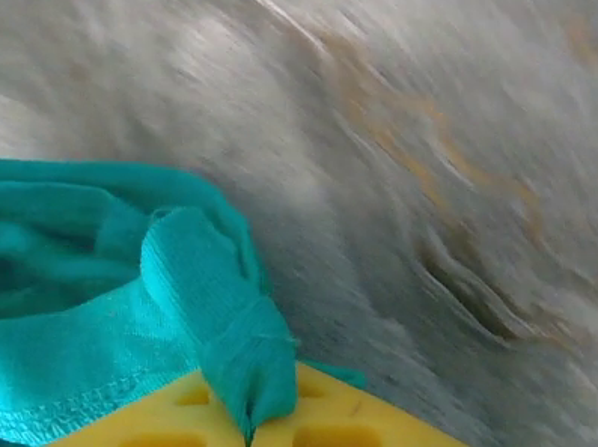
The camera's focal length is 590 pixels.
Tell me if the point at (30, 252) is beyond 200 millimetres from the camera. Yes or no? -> no
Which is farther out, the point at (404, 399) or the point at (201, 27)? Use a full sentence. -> When the point at (404, 399) and the point at (201, 27) are compared by camera distance, the farther is the point at (201, 27).
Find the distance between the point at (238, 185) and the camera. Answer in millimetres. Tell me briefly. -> The depth of the point at (238, 185) is 166 millimetres.
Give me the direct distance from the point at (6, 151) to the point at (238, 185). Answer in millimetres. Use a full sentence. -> The 3D distance between the point at (6, 151) and the point at (238, 185) comes to 147 millimetres.
